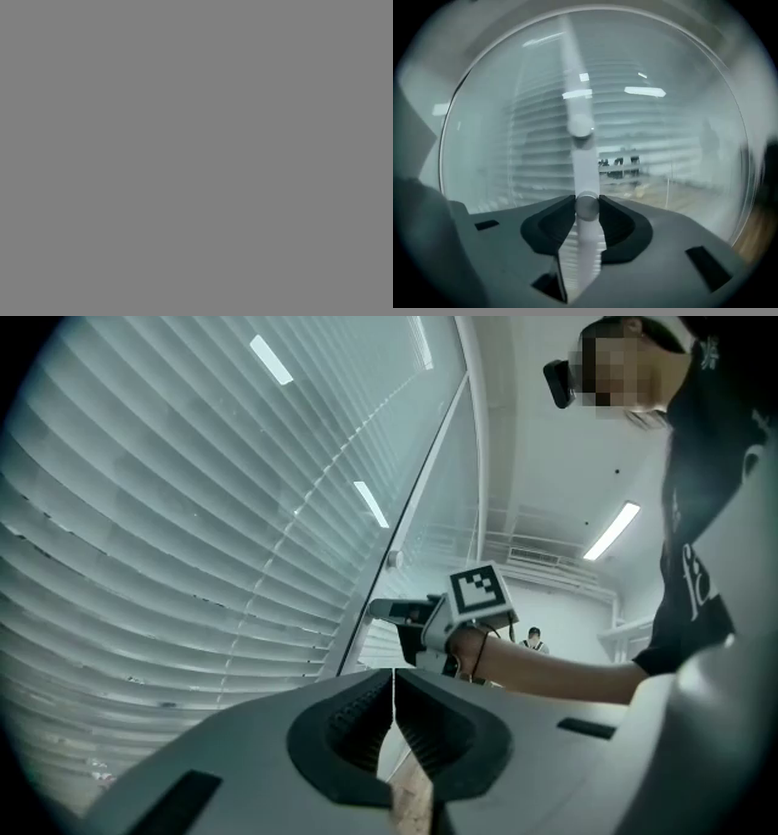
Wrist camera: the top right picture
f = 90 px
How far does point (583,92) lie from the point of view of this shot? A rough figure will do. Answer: Point (583,92) sits about 13 cm away.
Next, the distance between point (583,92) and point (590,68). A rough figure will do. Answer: 14 cm
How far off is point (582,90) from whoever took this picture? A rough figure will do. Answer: Maybe 13 cm.
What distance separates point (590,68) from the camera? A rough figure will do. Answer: The depth is 18 cm.
